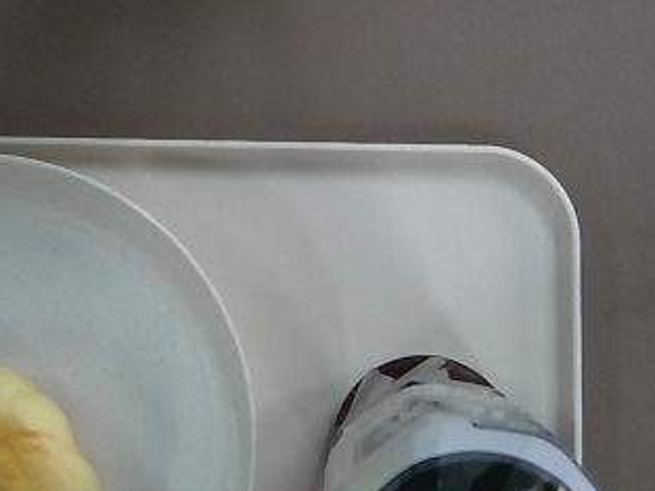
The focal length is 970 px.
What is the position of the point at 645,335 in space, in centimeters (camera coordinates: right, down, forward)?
(11.7, 3.3, 35.9)

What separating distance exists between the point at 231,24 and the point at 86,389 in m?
0.147

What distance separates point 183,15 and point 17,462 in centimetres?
17.2

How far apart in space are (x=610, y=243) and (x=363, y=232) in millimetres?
92

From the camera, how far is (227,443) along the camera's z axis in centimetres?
35.0

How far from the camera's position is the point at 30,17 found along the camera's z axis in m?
0.370

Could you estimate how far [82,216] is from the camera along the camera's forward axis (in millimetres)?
352

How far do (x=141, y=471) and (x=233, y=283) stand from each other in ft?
0.246

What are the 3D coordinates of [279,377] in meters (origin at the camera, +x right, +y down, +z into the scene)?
(-0.018, 0.048, 0.359)

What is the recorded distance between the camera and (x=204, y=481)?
0.352 meters

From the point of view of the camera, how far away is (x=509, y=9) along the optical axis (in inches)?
14.40

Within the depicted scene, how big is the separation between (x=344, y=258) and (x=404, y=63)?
7.8cm

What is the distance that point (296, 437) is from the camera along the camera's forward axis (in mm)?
358

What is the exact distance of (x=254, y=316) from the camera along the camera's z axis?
0.360m

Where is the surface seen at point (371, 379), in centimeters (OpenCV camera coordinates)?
(1.6, 4.8, 34.9)

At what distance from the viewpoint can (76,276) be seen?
0.358m

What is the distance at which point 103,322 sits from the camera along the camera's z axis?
0.358 metres

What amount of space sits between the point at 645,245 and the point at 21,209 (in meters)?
0.231
